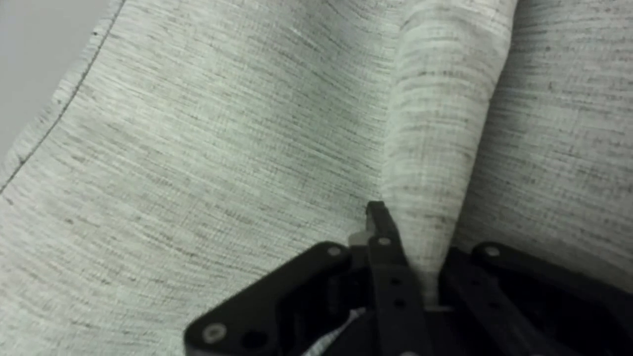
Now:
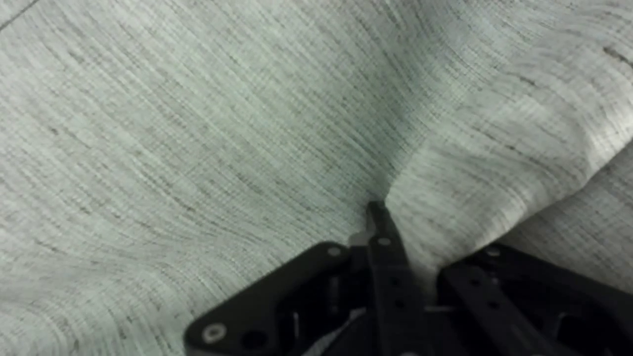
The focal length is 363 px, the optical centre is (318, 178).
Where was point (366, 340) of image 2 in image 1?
on the gripper
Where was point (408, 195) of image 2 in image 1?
moved
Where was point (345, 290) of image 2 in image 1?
on the gripper
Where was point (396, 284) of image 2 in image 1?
on the gripper
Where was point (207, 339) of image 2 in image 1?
on the gripper
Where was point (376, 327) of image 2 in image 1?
on the gripper
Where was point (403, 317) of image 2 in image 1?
on the gripper
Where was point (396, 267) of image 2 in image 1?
on the gripper
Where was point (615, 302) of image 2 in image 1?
on the gripper
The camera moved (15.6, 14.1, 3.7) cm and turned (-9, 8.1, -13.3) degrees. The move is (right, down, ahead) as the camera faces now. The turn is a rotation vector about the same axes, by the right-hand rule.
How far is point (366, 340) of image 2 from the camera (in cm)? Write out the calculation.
In image 1: it moves with the camera, so can't triangulate
Depth ≈ 8.5 cm
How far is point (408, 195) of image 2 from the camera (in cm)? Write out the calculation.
In image 1: it moved, so can't triangulate
Depth ≈ 13.6 cm
